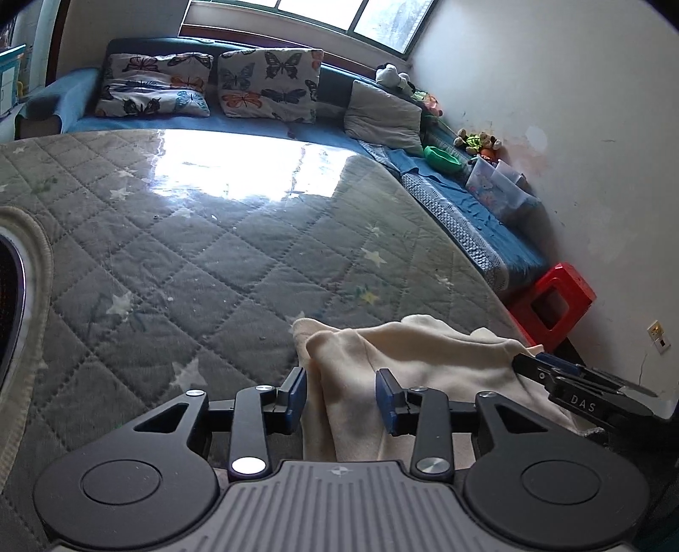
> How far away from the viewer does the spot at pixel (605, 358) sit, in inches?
53.3 in.
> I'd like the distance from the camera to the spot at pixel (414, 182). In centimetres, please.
159.1 cm.
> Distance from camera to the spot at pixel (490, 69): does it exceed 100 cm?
Yes.
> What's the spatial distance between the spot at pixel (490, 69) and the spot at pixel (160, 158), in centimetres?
246.8 cm.
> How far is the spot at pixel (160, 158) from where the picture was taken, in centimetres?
31.3 cm.
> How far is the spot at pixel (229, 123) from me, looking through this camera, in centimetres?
127.7 cm.
